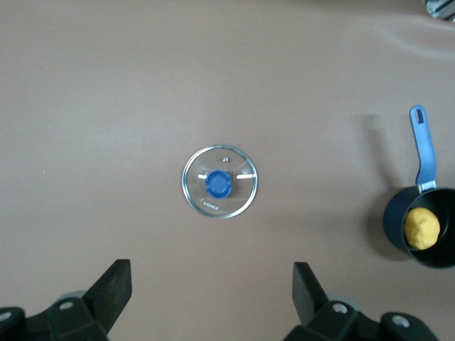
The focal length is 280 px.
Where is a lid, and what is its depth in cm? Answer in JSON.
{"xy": [220, 182], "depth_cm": 58.5}
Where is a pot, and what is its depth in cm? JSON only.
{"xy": [396, 222], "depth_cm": 58.3}
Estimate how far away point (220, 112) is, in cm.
63.4
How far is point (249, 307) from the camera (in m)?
0.659
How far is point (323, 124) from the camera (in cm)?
63.3
